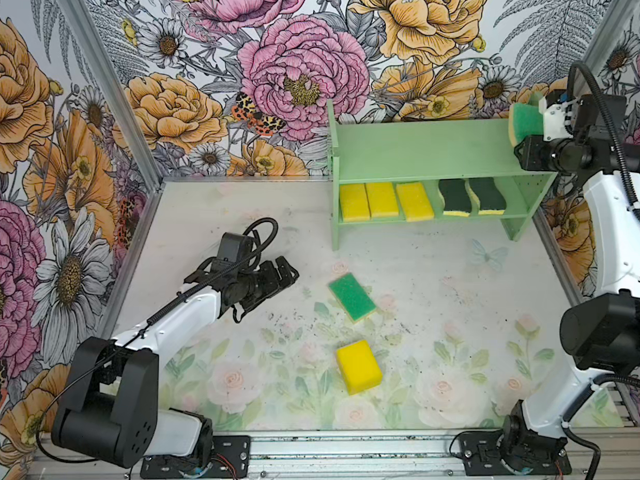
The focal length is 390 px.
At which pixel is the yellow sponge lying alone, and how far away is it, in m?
(361, 371), 0.833 m
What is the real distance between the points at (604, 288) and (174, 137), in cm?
109.7
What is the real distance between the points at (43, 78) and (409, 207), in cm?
83.9
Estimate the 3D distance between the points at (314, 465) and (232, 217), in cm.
66.5
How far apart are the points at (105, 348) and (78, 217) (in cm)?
57.2
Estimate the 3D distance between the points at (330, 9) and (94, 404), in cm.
87.1
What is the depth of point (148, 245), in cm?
108.6
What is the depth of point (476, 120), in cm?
112.3
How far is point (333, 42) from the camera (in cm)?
96.1
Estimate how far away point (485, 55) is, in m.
0.982
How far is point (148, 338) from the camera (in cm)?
48.2
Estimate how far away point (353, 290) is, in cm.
96.9
